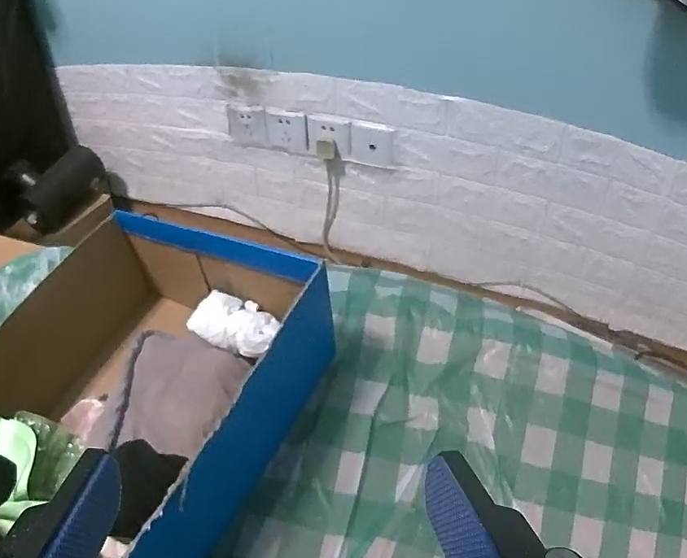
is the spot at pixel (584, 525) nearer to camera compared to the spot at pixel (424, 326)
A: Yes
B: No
A
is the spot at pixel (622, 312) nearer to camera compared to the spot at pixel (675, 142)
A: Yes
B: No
B
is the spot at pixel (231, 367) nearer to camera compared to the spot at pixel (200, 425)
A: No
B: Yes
A
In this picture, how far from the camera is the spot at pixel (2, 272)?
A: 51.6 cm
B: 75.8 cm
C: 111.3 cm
A
